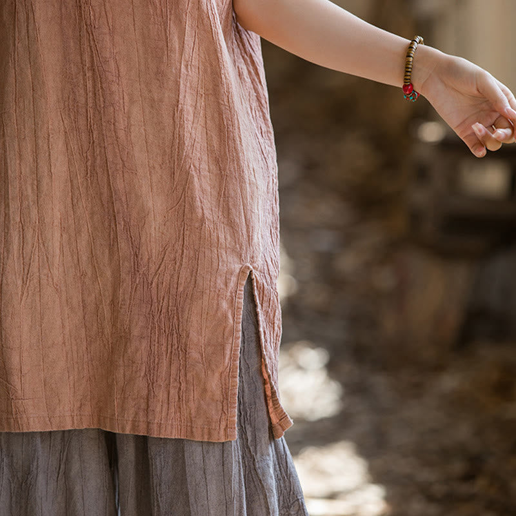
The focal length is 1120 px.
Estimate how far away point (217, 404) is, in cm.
117.5
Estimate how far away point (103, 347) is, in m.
1.219
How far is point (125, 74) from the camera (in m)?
1.173
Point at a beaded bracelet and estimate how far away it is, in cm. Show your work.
Location: (409, 70)
Edge pixels: (407, 100), (415, 36)
Apparent size = √((415 − 407)² + (100 − 36)²) = 64 px
Real size ≈ 6.8 cm
Distance from the camera = focal length × real size / apparent size = 1120 × 6.8 / 64 = 119.0 cm
